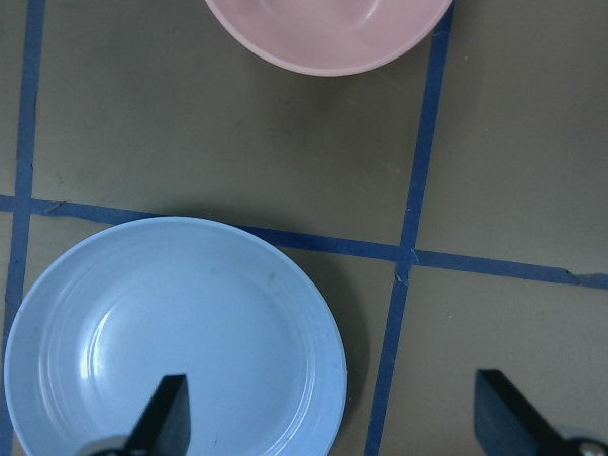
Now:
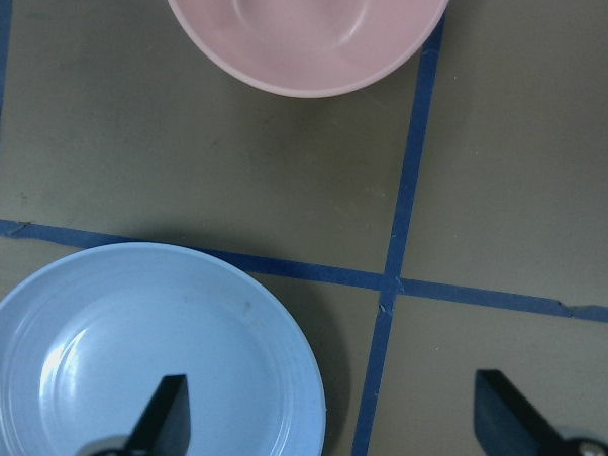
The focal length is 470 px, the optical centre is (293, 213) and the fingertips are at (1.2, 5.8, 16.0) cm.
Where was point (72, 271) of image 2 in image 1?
[105, 247]
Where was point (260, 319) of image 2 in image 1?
[283, 289]
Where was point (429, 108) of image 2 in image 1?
[441, 88]
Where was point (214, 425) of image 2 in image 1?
[240, 391]
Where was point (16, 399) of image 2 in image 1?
[55, 367]
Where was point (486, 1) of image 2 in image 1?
out of view
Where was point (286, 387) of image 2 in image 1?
[308, 354]
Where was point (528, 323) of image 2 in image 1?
[537, 291]
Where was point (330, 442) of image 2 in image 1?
[351, 404]
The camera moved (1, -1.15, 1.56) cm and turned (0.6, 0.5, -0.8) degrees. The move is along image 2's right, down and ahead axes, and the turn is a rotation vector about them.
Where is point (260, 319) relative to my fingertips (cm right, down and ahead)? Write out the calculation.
In image 1: (283, 289)
Lens distortion: small
Corrected for the turn = (283, 289) rotated by (-0.6, -0.5, 0.8) degrees = (278, 294)
Parallax in y = 294 - 319 = -25 px
Pixels from centre = 294 - 213 = 81 px
Depth = (focal length * move down - pixels from centre * move ahead) / parallax = (470 * (-1.15) - 81 * 1.56) / (-25) = (-540.5 - 126.36) / (-25) = -666.86 / (-25) = 26.7 cm
Right of the camera = (x - centre x) * depth / focal length = (260 - 293) * 26.7 / 470 = -1.9 cm
Down from the camera = (y - centre y) * depth / focal length = (319 - 213) * 26.7 / 470 = 6.0 cm
From the fingertips = (right, down, depth) - fingertips = (-1.9, 6.0, 26.7) - (1.2, 5.8, 16.0) = (-3.1, 0.2, 10.7) cm
Between the fingers? no
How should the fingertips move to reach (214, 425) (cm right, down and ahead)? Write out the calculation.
In image 1: (240, 391)
Lens distortion: small
Corrected for the turn = (240, 391) rotated by (-0.6, -0.5, 0.8) degrees = (233, 396)
Parallax in y = 396 - 425 = -29 px
Pixels from centre = 396 - 213 = 183 px
Depth = (focal length * move down - pixels from centre * move ahead) / parallax = (470 * (-1.15) - 183 * 1.56) / (-29) = (-540.5 - 285.48) / (-29) = -825.98 / (-29) = 28.5 cm
Right of the camera = (x - centre x) * depth / focal length = (214 - 293) * 28.5 / 470 = -4.8 cm
Down from the camera = (y - centre y) * depth / focal length = (425 - 213) * 28.5 / 470 = 12.9 cm
From the fingertips = (right, down, depth) - fingertips = (-4.8, 12.9, 28.5) - (1.2, 5.8, 16.0) = (-6.0, 7.1, 12.5) cm
Between the fingers? no
